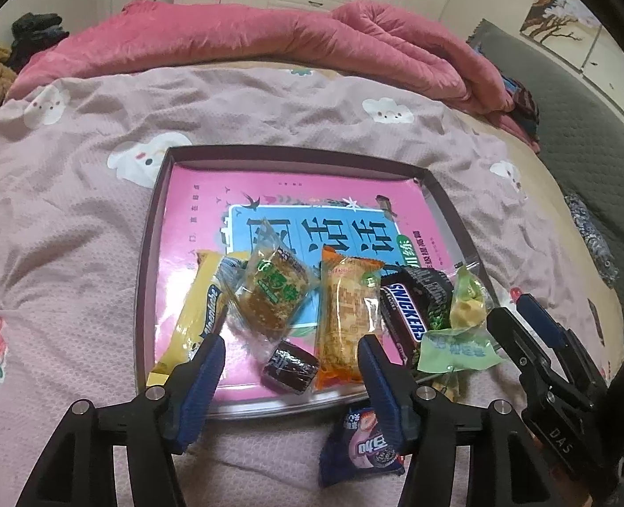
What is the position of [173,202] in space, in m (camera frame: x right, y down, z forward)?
(-0.121, -0.046, 0.215)

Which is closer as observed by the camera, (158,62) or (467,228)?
(467,228)

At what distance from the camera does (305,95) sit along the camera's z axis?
1.227 feet

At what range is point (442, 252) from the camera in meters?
0.276

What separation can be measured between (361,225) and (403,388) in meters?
0.201

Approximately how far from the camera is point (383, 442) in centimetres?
14.2

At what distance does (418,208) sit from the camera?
30.2cm

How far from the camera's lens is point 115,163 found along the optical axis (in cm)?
21.9

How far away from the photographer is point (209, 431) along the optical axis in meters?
0.129

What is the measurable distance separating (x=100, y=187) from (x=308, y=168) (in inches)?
8.39

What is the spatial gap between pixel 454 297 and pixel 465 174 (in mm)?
260

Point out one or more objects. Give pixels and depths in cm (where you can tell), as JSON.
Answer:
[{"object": "clear crumbly biscuit pack", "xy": [270, 295]}, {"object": "dark blue Oreo-style packet", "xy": [359, 447], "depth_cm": 13.4}, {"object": "small dark sweet", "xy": [291, 366], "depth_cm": 15.0}, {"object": "yellow bar", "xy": [197, 314], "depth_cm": 14.5}, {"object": "glossy pink book", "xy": [299, 196], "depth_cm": 26.3}, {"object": "bed cover", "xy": [56, 248]}]

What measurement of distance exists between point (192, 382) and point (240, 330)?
103mm

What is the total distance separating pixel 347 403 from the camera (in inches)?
5.55

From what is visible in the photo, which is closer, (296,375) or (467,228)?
(296,375)

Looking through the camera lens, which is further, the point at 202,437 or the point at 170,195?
the point at 170,195

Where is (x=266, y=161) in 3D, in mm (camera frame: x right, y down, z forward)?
(-45, -94, 264)

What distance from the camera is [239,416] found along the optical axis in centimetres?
12.4
